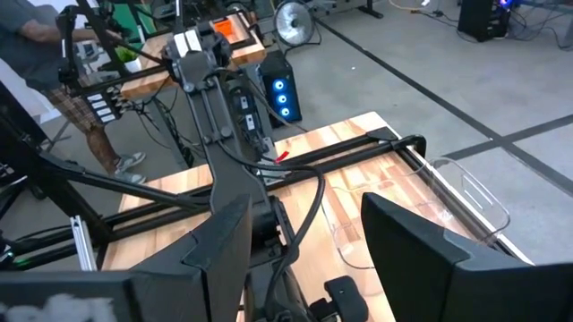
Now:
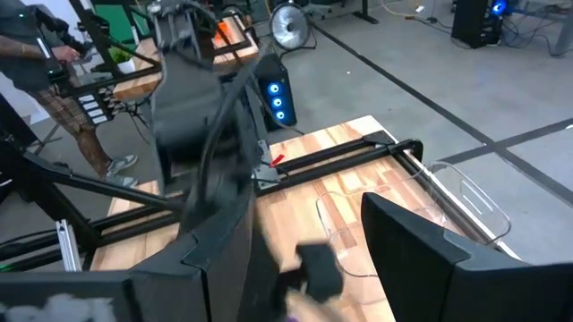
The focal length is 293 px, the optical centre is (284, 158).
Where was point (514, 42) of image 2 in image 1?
[522, 35]
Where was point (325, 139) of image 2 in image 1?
[329, 136]
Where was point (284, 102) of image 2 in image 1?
[289, 98]
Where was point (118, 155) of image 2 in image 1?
[126, 152]
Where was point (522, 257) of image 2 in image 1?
[527, 251]
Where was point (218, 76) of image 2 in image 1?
moved
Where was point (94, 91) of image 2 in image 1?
[102, 90]
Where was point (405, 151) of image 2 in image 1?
[408, 147]
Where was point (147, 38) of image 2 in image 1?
[152, 37]
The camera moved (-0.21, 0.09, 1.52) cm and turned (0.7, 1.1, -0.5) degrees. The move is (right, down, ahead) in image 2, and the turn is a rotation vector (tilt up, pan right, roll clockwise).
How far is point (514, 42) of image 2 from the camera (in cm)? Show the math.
Same point in image 1: (522, 35)
Lens distortion: small
Corrected for the turn = (522, 35) rotated by (-0.7, -1.1, 0.5) degrees = (513, 43)
Shift in x = 513 − 514 = -1 px, too small to triangulate
Depth by eye ≈ 294.1 cm
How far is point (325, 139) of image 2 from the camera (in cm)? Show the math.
Same point in image 1: (329, 136)
Lens distortion: small
Corrected for the turn = (329, 136) rotated by (-0.7, -1.1, 0.5) degrees = (323, 140)
Shift in x = 323 − 325 = -2 px, too small to triangulate
Depth by eye ≈ 80.8 cm
